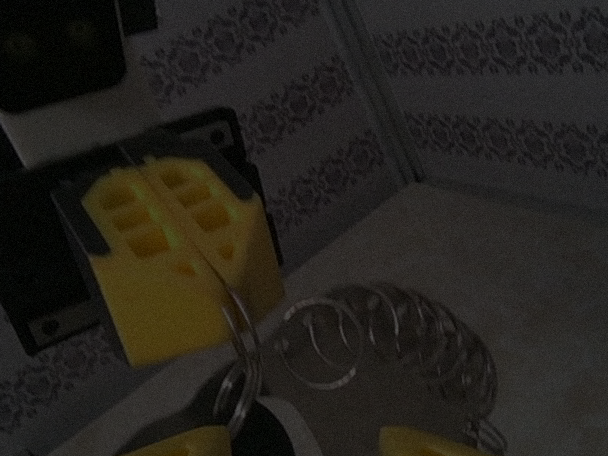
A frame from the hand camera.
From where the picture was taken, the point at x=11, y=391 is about 78.5 centimetres away.
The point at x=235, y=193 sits 16.8 centimetres from the camera.
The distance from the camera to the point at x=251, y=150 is 87.9 centimetres.
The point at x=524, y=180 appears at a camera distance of 79.9 centimetres.
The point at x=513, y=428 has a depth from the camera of 50.1 centimetres.
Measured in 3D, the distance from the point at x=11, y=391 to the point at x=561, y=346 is 69.1 centimetres.
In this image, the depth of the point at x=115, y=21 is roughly 17.8 centimetres.
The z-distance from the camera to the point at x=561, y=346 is 55.1 centimetres.
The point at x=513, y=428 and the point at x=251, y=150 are 54.1 centimetres apart.
